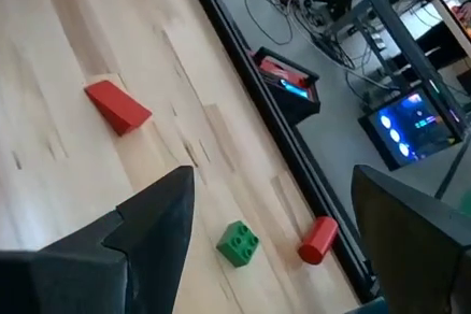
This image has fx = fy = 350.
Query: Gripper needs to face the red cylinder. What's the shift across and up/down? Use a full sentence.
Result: The horizontal and vertical correction to target the red cylinder is 8.5 centimeters right and 22.3 centimeters down.
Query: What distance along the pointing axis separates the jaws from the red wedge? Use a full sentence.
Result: For the fingertips to be even with the red wedge, the arm must advance 22.8 centimeters.
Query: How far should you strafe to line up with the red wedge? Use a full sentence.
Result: To be in line with the red wedge, the fingertips should slide 12.6 centimeters left.
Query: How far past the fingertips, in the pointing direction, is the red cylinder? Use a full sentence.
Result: Along the gripper's pointing direction, the red cylinder lies ahead of the fingertips by 24.8 centimeters.
